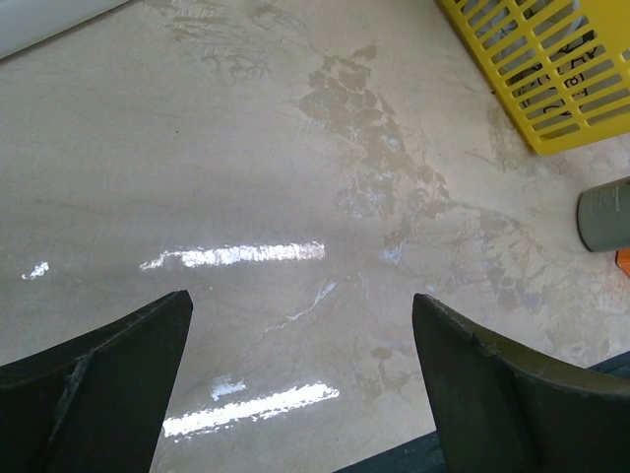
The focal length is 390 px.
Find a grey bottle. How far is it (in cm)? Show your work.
Pixel: (602, 204)
Endpoints: (603, 185), (603, 250)
Size in the image = 250 − 185 = 65 px
Real size ≈ 7.5 cm
Depth = focal length × real size ÷ size in the image = 390 × 7.5 ÷ 65 = 45.0 cm
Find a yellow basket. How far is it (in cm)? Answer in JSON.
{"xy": [552, 56], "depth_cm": 36.8}
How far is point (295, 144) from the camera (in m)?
0.292
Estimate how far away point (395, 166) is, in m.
0.335
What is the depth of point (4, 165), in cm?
20.4
